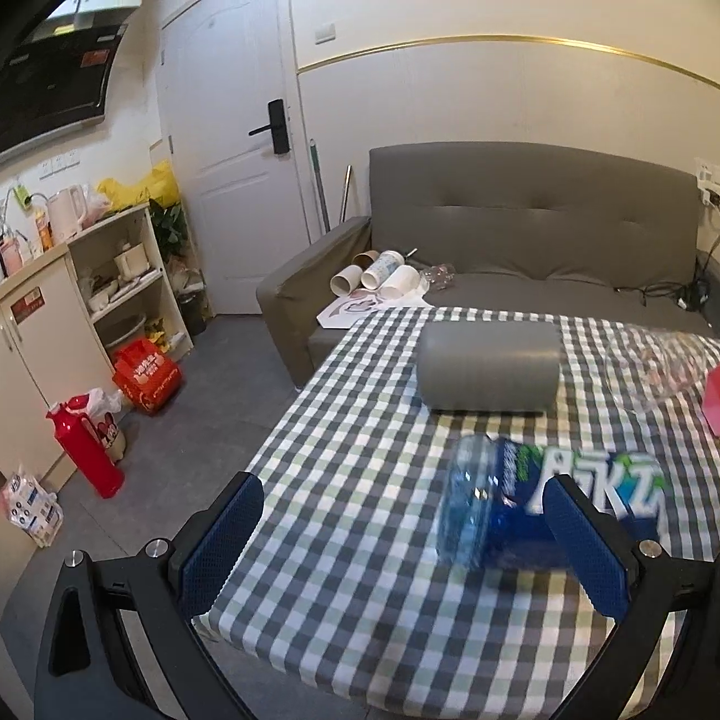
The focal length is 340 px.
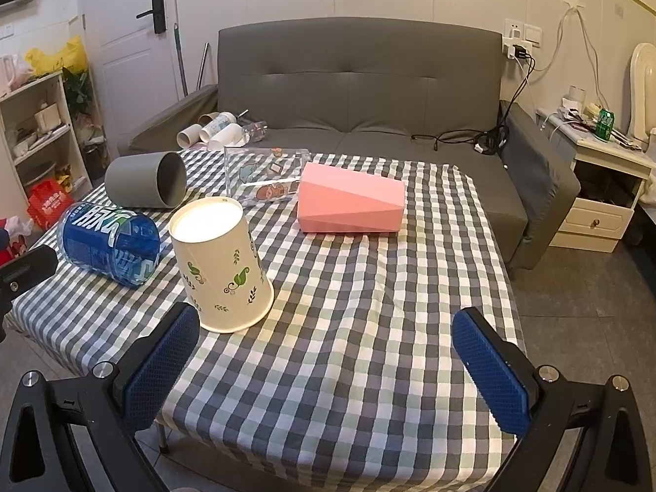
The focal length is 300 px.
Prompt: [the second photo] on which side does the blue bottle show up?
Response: left

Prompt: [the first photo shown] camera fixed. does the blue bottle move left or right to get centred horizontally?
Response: left

